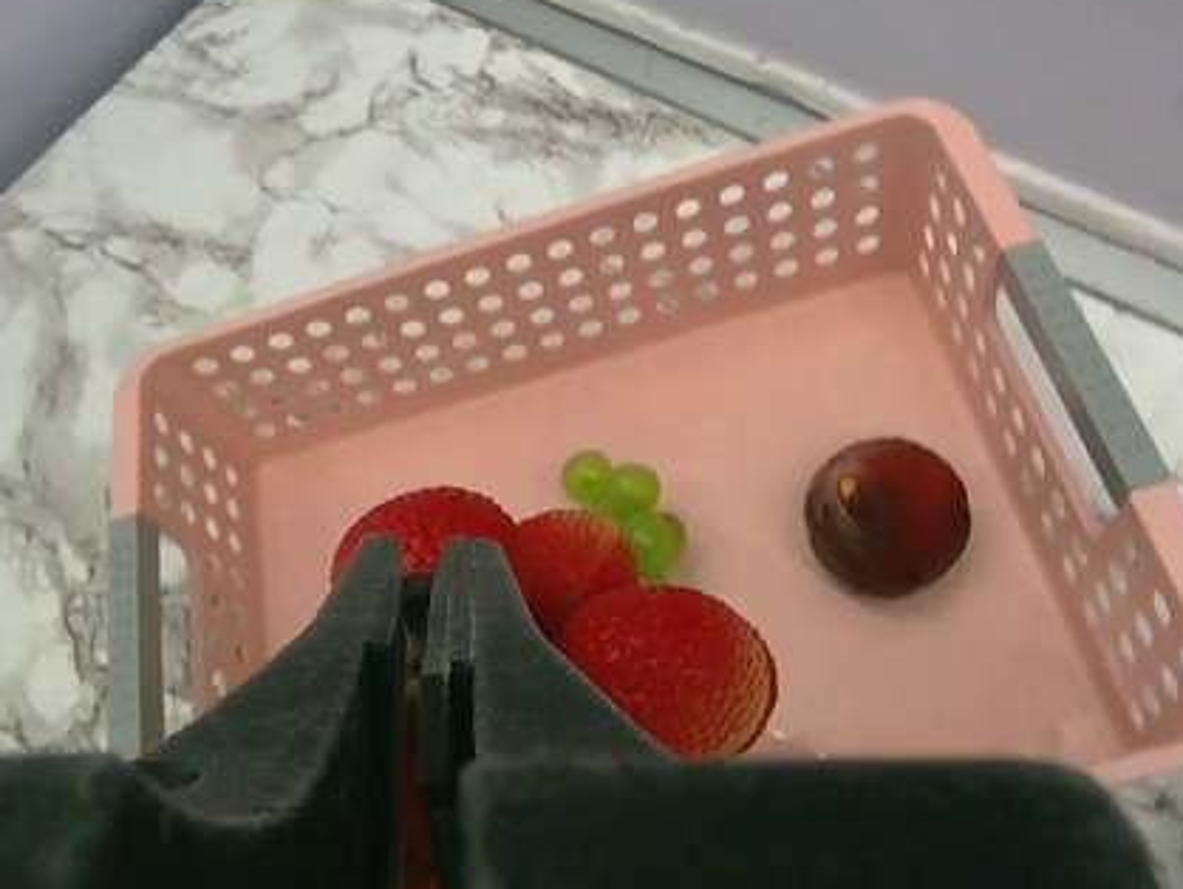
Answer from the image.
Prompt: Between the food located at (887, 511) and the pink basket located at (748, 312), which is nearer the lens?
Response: The food.

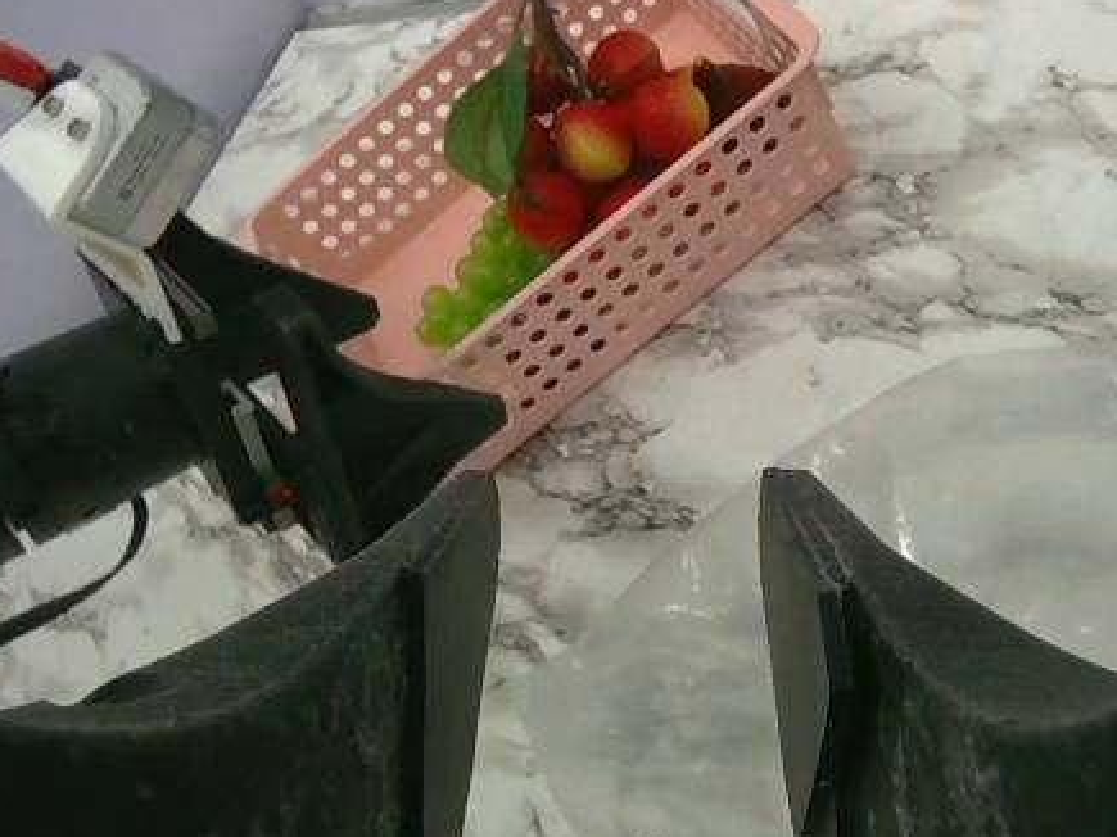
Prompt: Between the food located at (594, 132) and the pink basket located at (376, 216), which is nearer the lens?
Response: The food.

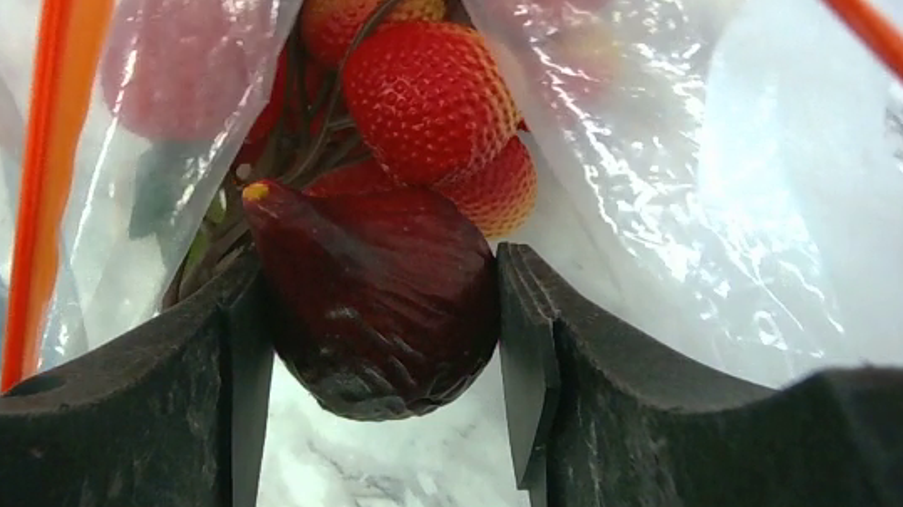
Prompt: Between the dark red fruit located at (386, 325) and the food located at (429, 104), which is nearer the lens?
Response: The dark red fruit.

